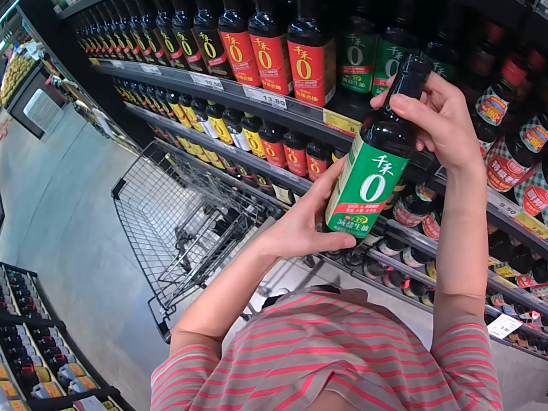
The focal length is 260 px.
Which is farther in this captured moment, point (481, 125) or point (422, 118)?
point (481, 125)

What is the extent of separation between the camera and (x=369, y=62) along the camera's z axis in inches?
12.92

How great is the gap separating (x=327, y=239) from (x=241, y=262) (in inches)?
4.72

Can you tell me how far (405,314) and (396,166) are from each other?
1109mm

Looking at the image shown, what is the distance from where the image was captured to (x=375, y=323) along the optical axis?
0.287 meters

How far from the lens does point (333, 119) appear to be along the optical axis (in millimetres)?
382

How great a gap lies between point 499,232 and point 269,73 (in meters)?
0.555

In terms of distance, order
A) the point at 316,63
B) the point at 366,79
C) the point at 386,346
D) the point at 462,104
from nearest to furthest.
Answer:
the point at 462,104
the point at 386,346
the point at 316,63
the point at 366,79

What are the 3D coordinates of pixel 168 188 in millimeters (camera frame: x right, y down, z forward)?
(-529, -83, 1211)

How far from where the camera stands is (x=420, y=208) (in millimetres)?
487

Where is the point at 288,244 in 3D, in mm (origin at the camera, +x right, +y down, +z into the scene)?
(17, 48, 315)

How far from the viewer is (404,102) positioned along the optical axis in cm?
20.6

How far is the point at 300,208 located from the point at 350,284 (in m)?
1.169

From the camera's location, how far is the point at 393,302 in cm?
123.0

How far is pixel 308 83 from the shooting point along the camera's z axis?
354mm

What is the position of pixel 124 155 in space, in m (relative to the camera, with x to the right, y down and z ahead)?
(-1.298, -0.427, 1.920)

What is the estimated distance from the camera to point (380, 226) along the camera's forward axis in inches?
25.47

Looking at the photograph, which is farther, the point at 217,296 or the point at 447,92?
the point at 217,296

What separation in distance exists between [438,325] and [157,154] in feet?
4.013

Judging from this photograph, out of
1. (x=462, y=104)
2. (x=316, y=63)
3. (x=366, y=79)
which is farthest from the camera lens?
(x=366, y=79)

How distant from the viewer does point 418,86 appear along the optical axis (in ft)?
0.681

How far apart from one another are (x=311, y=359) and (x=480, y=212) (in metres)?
0.261
